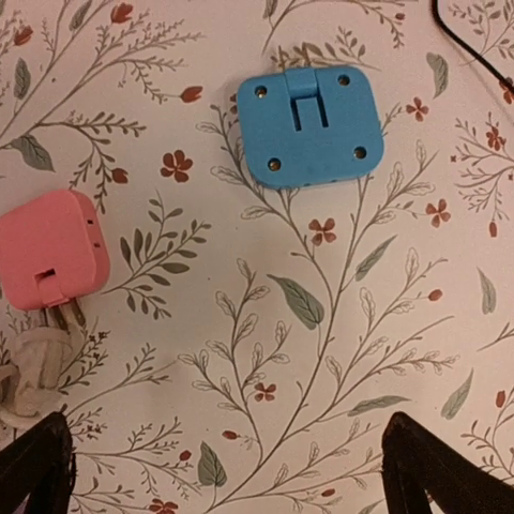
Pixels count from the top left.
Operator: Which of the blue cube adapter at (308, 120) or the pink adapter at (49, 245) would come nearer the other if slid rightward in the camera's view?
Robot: The pink adapter.
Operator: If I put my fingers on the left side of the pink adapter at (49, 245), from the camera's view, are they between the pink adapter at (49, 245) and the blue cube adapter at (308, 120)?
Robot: No.
